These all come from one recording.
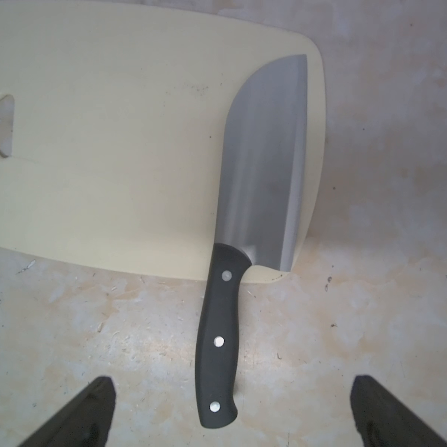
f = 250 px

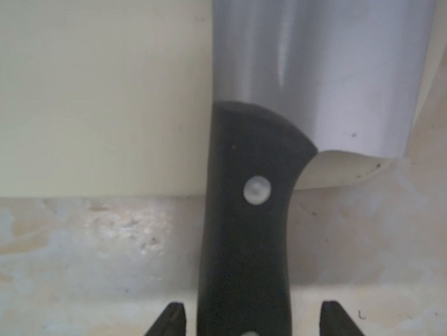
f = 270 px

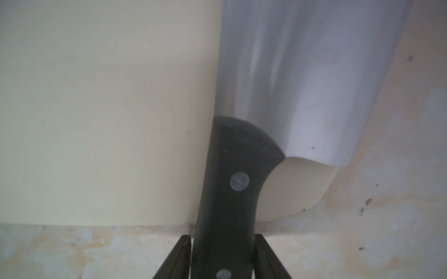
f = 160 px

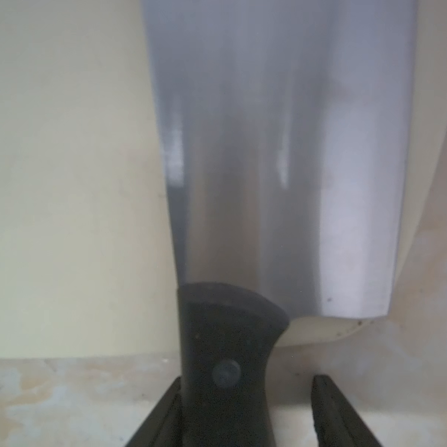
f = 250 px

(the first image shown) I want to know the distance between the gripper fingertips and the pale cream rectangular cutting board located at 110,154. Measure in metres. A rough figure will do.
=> 0.18 m
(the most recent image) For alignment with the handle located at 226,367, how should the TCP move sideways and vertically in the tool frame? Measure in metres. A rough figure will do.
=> left 0.01 m, then up 0.02 m
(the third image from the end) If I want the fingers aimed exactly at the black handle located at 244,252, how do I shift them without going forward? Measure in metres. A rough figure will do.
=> left 0.00 m, then up 0.03 m
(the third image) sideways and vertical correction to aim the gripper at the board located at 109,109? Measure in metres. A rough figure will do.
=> left 0.05 m, then up 0.07 m
